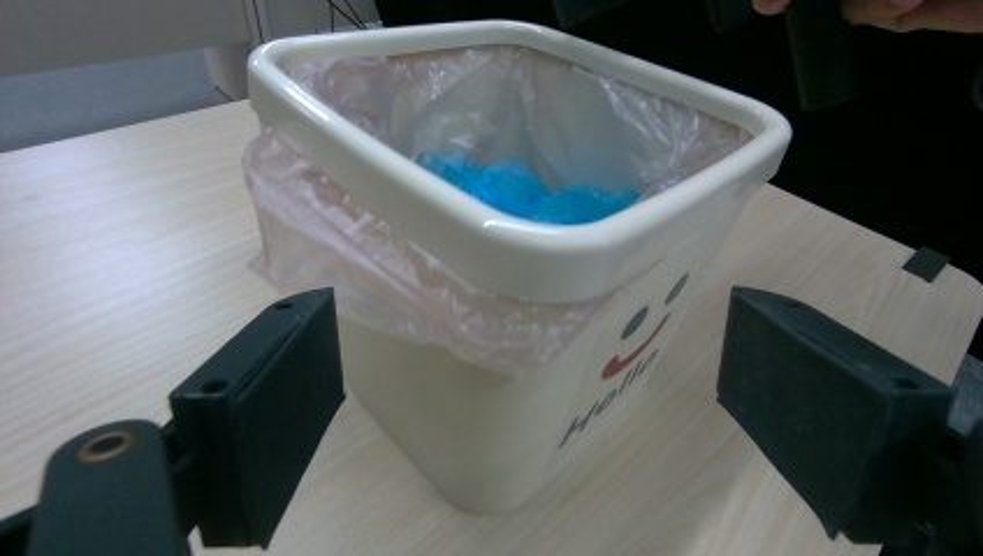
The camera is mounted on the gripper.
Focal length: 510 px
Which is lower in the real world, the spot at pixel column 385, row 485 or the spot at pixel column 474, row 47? spot at pixel column 385, row 485
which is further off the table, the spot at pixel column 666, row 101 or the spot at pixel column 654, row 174 spot at pixel column 666, row 101
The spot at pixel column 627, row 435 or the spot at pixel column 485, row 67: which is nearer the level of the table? spot at pixel column 627, row 435
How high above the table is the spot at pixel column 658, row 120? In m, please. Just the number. 0.134
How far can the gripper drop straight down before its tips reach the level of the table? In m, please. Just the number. 0.148
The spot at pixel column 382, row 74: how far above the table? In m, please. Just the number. 0.143
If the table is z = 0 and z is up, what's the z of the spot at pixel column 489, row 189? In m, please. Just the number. 0.095
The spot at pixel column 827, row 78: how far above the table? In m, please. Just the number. 0.151
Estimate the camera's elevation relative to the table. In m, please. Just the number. 0.229
